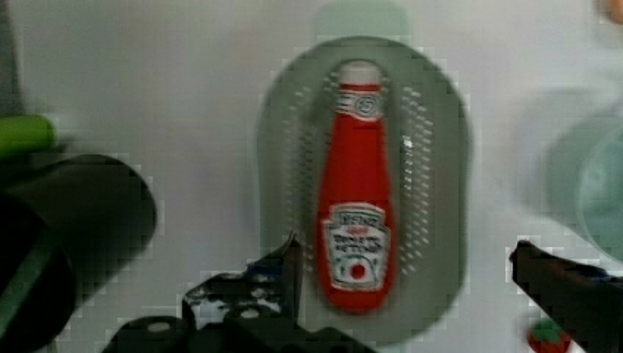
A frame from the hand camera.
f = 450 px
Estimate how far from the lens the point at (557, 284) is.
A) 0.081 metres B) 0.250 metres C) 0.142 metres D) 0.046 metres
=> C)
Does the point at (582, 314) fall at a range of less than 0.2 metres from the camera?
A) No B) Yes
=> B)
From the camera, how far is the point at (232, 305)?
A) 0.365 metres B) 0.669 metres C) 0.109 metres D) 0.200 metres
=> C)
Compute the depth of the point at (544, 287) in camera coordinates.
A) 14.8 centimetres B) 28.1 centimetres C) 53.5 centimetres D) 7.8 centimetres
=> A)
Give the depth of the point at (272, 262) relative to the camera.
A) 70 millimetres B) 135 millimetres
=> B)
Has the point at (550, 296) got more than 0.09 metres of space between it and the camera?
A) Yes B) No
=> A)
